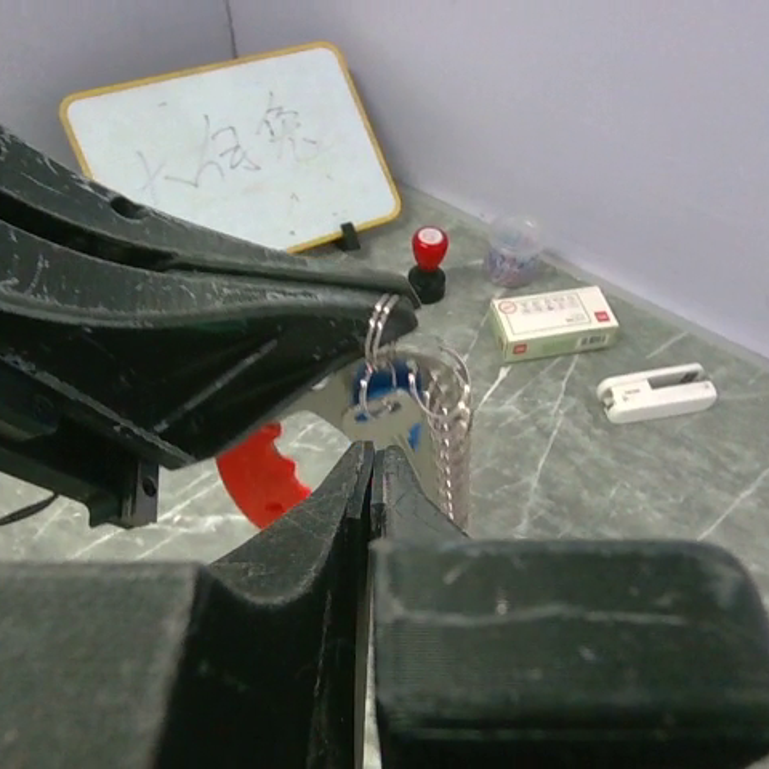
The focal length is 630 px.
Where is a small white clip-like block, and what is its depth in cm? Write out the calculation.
Position in the image: (675, 391)
Endpoints: (603, 403), (713, 384)
Span in pixels = sqrt((713 - 603)^2 + (403 - 384)^2) = 112 px
Physical span: about 10.3 cm
Distance from the camera = focal length * physical span / span in pixels = 630 * 10.3 / 112 = 57.9 cm
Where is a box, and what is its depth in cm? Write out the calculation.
Position in the image: (551, 324)
Endpoints: (495, 332), (614, 315)
Span in pixels = sqrt((614 - 495)^2 + (332 - 315)^2) = 120 px
Physical span: about 11.6 cm
Distance from the camera = focal length * physical span / span in pixels = 630 * 11.6 / 120 = 60.9 cm
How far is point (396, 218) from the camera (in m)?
0.735
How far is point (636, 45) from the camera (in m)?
0.527
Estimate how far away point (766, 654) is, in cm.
3.1
